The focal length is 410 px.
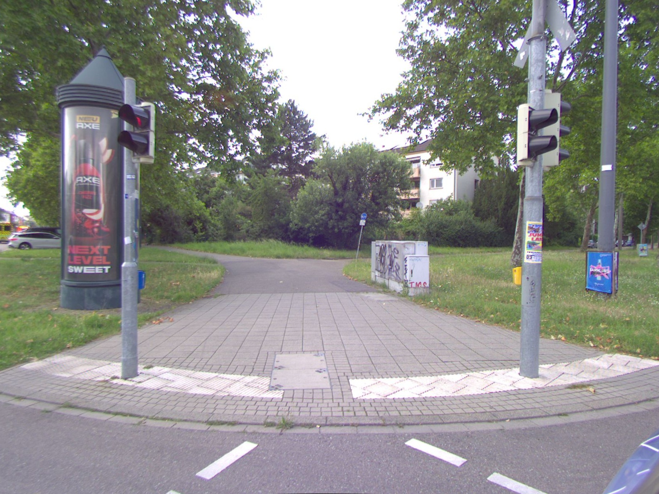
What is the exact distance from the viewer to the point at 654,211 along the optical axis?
172 ft

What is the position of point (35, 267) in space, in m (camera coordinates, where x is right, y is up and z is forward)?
(-10.78, -0.72, 14.90)

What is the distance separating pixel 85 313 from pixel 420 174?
51680 mm

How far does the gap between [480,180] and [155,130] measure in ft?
173

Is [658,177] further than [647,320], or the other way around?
[658,177]

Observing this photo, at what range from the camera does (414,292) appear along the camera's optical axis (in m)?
10.8

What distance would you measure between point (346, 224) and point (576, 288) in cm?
1999

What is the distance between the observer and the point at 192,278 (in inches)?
559

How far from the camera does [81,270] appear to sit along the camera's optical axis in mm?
8289

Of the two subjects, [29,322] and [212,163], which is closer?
[29,322]

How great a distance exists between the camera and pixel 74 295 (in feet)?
27.0

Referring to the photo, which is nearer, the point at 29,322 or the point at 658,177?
the point at 29,322

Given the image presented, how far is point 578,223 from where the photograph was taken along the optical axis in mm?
72215

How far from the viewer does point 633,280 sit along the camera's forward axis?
12410 millimetres

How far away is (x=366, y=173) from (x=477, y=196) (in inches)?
906

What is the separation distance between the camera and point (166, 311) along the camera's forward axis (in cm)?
871

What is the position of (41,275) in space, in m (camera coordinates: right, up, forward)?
(-8.81, -0.83, 12.43)

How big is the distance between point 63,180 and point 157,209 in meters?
37.3

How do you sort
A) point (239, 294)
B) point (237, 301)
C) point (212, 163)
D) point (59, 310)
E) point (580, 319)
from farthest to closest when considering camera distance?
1. point (212, 163)
2. point (239, 294)
3. point (237, 301)
4. point (59, 310)
5. point (580, 319)

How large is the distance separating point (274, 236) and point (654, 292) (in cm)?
2964

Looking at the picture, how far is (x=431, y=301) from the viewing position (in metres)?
9.40

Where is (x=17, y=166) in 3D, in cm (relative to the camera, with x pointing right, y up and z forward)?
(-2989, 741, 3878)

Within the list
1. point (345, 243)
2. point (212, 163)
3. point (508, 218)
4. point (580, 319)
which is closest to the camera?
point (580, 319)
